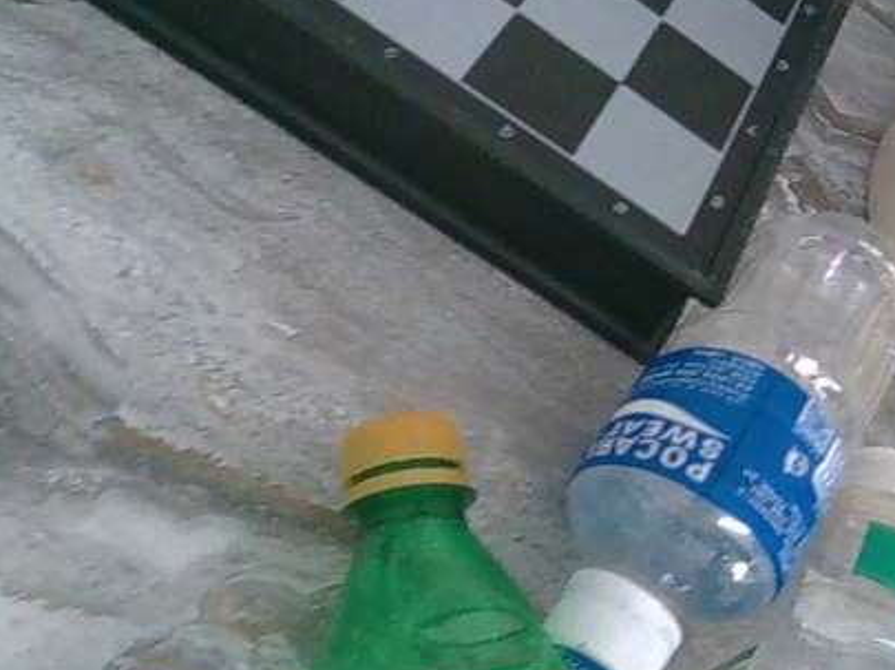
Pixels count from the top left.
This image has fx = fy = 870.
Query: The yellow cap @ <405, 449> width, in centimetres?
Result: 1.6 cm
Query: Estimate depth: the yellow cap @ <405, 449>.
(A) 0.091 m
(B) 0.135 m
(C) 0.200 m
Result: C
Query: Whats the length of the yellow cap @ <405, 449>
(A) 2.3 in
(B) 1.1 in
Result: B
